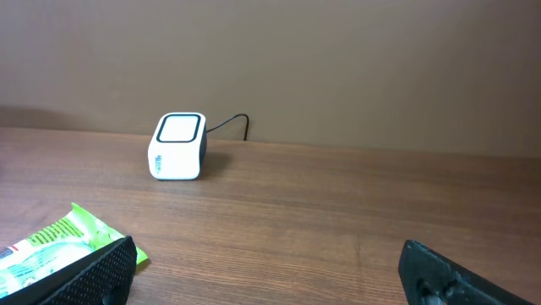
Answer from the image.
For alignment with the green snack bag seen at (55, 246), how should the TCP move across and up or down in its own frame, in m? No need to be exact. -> To center the green snack bag seen at (55, 246) on the tool axis, the gripper moves 0.22 m left and 0.13 m down.
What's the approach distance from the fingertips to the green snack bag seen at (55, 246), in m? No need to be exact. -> Approx. 0.14 m.
